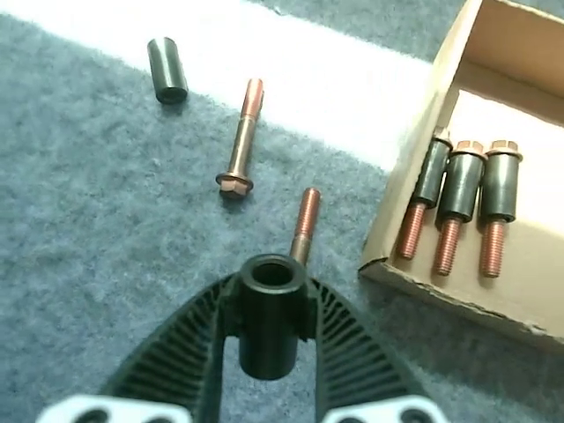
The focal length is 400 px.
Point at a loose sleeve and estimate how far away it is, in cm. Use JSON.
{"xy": [166, 70], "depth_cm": 22.4}
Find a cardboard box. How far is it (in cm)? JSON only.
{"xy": [423, 150], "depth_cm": 18.0}
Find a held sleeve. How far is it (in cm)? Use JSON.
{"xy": [266, 338], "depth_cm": 11.8}
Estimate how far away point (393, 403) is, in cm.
7.7
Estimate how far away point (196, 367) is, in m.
0.087
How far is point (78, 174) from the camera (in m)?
0.221
